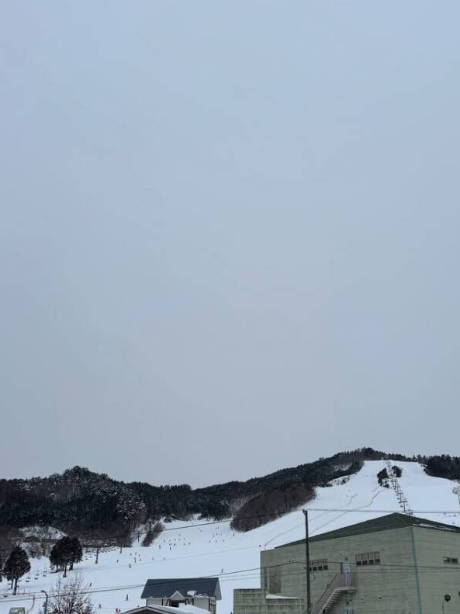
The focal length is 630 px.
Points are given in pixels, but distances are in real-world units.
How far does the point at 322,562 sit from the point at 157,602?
16.9 meters

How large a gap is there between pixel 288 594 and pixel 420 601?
1607 cm

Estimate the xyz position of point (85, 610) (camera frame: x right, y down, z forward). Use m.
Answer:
(-16.19, 34.35, 70.57)

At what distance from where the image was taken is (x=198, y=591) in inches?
2512

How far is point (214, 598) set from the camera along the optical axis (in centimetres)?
6444

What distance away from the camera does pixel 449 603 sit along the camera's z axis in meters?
56.3

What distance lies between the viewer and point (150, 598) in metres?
56.7

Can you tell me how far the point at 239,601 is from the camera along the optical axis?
55.4m

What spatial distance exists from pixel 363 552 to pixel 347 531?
5.98m

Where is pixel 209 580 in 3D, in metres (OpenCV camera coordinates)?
(-2.15, 28.68, 65.02)

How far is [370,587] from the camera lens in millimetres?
56919

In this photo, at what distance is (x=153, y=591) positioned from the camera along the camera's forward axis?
66.7 meters

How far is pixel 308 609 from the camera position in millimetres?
48043

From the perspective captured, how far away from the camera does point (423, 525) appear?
189ft

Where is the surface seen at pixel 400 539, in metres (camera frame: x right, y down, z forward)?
(15.41, 21.15, 55.65)
